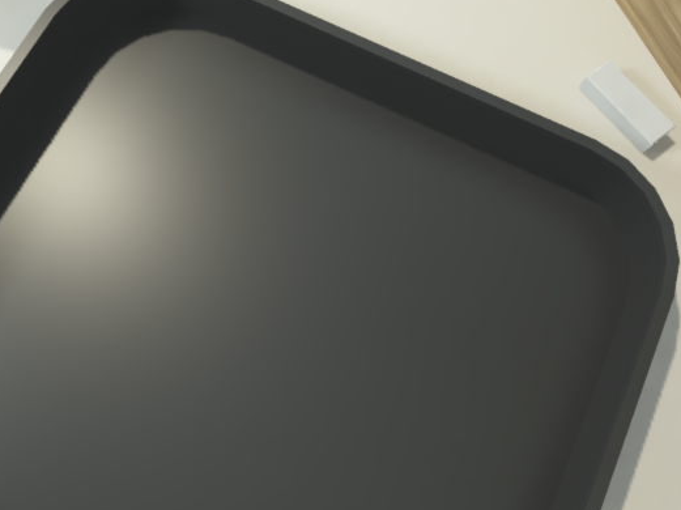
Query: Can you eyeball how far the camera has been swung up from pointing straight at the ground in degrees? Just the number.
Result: 19
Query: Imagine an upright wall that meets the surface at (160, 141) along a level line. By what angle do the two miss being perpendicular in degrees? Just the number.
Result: 0
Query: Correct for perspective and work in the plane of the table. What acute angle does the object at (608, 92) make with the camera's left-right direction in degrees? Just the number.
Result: 51
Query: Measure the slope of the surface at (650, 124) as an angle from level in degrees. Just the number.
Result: 0
